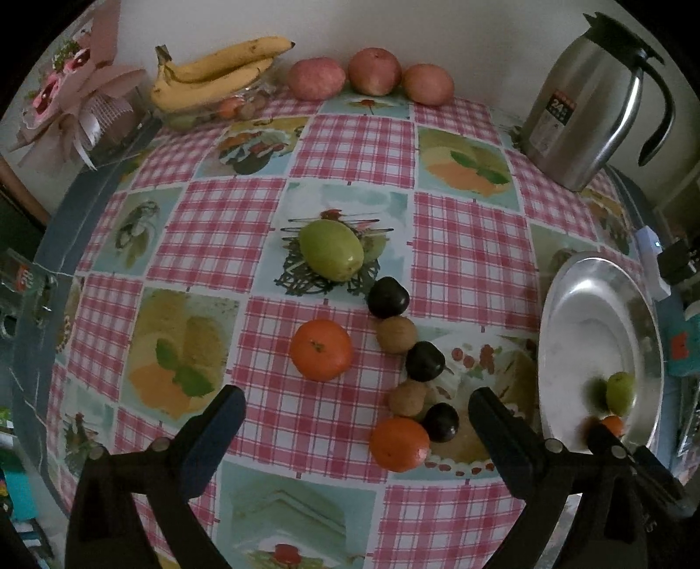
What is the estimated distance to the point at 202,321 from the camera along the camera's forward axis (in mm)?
191

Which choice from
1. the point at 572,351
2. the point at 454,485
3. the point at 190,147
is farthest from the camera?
the point at 190,147

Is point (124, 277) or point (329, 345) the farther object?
point (124, 277)

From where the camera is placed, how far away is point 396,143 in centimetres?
24.9

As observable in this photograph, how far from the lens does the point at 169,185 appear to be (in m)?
0.239

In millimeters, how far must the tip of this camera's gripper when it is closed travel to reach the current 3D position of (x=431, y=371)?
62

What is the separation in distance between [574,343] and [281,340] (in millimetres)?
255

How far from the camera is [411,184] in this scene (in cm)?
23.3

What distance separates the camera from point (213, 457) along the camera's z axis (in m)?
0.072

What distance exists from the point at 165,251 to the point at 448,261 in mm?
262

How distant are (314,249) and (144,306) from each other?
17.4 centimetres

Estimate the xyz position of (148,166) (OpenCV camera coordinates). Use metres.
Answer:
(-0.286, -0.196, 0.253)

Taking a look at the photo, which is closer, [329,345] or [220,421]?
[220,421]

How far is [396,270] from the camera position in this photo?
0.206 meters

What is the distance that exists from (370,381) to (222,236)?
0.580 ft

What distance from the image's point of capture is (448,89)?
0.254m

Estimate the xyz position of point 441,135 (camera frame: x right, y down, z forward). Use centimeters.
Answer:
(10.2, -20.4, 25.8)

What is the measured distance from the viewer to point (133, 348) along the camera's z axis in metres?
0.181

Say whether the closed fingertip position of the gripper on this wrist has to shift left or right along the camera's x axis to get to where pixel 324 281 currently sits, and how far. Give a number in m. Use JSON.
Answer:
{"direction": "left", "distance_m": 0.023}

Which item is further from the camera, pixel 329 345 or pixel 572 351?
pixel 572 351

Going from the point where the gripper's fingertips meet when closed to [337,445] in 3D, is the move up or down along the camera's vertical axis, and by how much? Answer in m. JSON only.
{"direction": "down", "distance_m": 0.058}

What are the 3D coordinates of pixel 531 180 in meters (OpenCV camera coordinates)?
(0.211, -0.151, 0.243)

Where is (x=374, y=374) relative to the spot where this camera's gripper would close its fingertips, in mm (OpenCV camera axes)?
(14, 11, 51)

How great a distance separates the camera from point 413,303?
197mm

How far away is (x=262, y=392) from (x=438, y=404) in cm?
12.1

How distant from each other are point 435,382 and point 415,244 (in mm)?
109

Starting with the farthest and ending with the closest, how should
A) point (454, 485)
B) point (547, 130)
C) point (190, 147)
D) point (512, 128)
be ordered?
point (512, 128) > point (190, 147) > point (547, 130) > point (454, 485)
